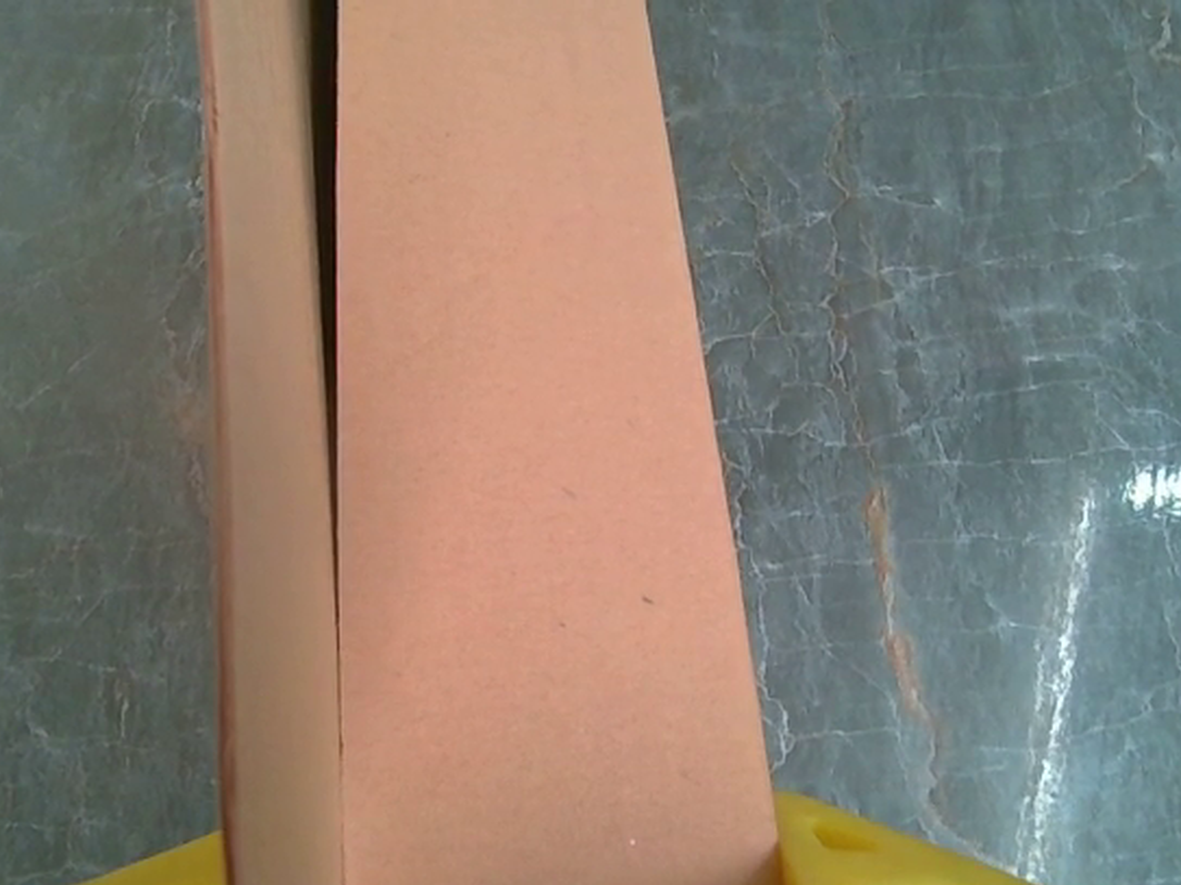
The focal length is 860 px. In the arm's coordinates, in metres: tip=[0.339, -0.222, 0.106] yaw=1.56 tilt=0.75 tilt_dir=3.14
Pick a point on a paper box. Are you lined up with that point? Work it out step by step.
Paper box: pixel (501, 816)
Going straight down, the gripper lands at: (557, 840)
Offset right in the image: about -0.005 m
Offset up in the image: about 0.003 m
Image right, in the arm's axes = (cos(yaw), sin(yaw)) = (cos(1.56), sin(1.56)) = (0.011, 1.000)
Image up, in the arm's axes = (-sin(yaw), cos(yaw)) = (-1.000, 0.011)
Move = offset right * image right + offset up * image up = -0.005 * (0.011, 1.000) + 0.003 * (-1.000, 0.011) = (-0.003, -0.005) m
New position = tip + move = (0.339, -0.222) + (-0.003, -0.005) = (0.336, -0.227) m
Distance to move = sqrt((-0.003)^2 + (-0.005)^2) = 0.006 m
Lined up (within 0.02 m)? 0.006 < 0.02, so yes
